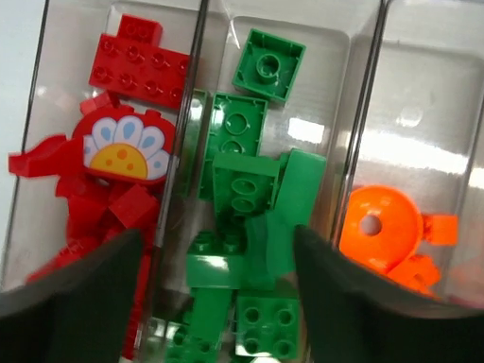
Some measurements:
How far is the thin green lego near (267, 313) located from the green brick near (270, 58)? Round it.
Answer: 5 inches
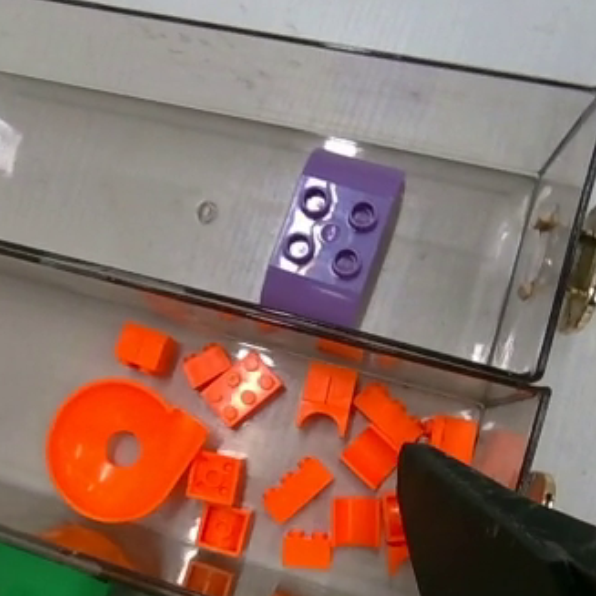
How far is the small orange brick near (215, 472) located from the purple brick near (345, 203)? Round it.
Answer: 4 inches
